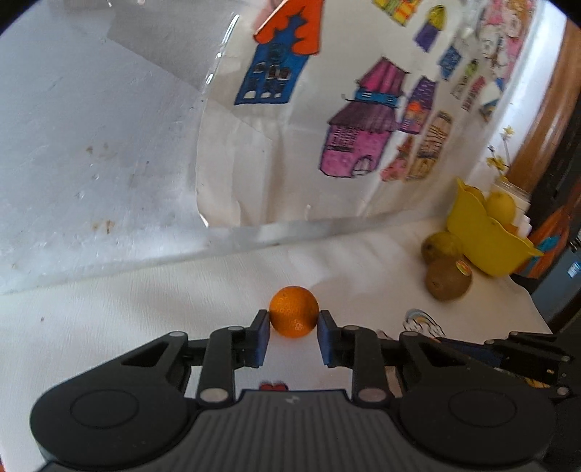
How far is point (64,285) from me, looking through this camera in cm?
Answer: 12.6 centimetres
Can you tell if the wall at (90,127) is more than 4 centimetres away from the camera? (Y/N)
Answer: Y
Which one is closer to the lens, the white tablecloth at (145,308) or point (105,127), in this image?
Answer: point (105,127)
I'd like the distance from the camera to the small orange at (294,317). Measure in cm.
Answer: 14.5 centimetres
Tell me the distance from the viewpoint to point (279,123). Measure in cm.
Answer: 15.6 centimetres
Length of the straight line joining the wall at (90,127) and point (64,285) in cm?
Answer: 10.1 centimetres
